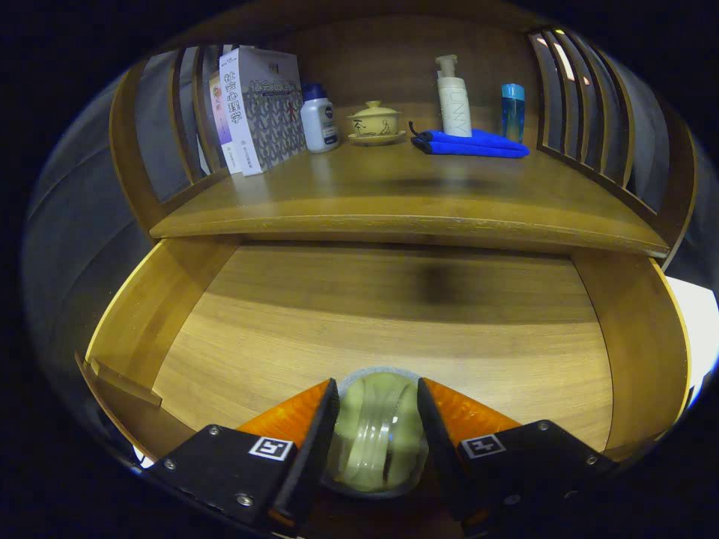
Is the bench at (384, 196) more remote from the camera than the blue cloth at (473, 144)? No.
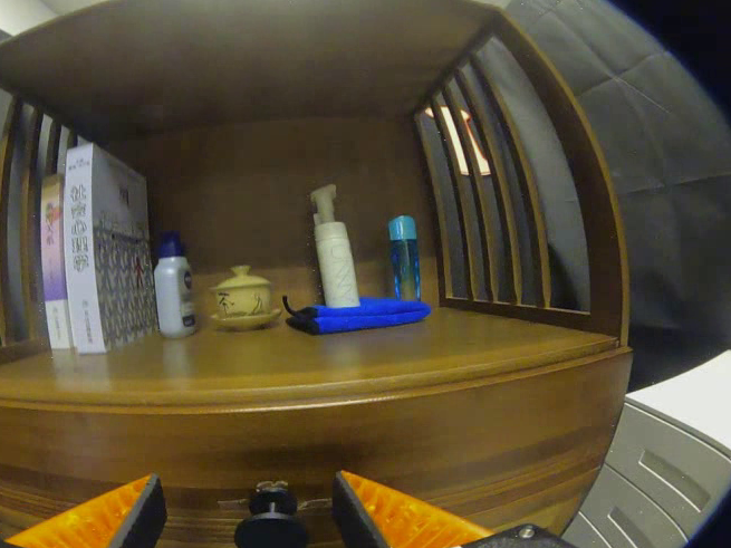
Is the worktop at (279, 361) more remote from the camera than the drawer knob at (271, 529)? Yes.
